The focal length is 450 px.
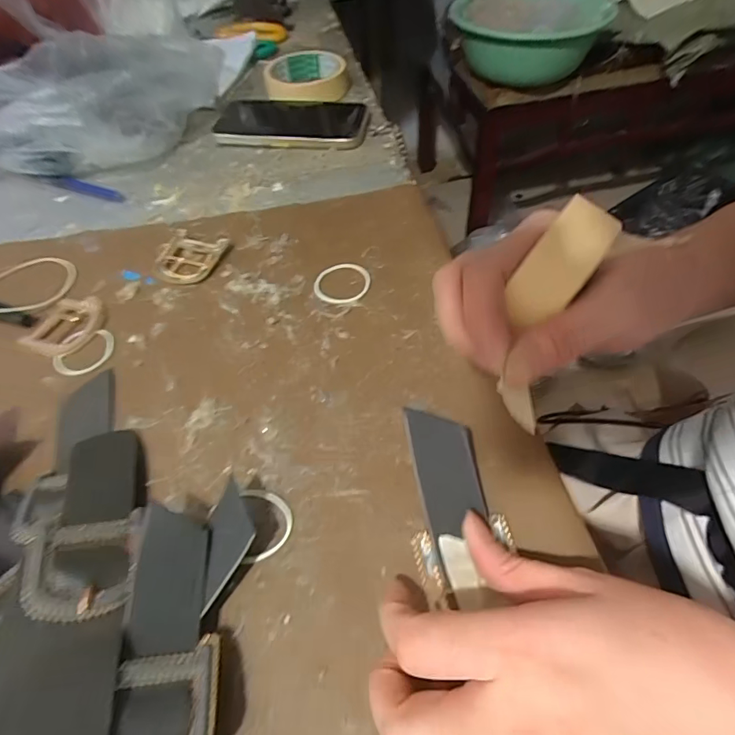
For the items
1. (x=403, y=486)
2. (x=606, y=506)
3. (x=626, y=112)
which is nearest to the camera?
(x=403, y=486)

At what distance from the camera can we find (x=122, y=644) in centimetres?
18.7

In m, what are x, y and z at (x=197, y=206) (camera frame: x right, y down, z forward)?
(-0.154, -0.146, 0.412)

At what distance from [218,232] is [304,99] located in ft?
0.720

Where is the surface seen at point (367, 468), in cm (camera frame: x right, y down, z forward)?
(0.0, 5.6, 25.3)

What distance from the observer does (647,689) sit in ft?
0.480

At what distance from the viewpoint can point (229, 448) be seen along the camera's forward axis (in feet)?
0.874

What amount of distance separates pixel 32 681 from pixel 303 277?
0.267 metres

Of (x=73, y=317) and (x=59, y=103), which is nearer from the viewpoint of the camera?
(x=73, y=317)

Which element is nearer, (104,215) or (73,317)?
(73,317)

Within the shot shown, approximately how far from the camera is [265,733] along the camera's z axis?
186 mm

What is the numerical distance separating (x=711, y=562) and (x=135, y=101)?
57.5 centimetres

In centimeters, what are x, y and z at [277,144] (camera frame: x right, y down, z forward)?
(-9.1, -22.7, 46.1)

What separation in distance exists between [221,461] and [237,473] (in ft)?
0.045

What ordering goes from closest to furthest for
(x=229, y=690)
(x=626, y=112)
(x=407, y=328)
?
(x=229, y=690)
(x=407, y=328)
(x=626, y=112)

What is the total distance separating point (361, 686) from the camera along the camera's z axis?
195mm

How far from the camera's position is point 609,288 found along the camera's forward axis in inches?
7.64

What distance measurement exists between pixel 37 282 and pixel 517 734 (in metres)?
0.423

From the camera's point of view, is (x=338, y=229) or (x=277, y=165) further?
(x=277, y=165)

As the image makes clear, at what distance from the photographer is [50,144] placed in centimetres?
40.1

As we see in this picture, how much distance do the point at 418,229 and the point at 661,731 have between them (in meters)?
0.328

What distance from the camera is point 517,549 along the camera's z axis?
222 mm

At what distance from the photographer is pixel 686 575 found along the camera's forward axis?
283mm
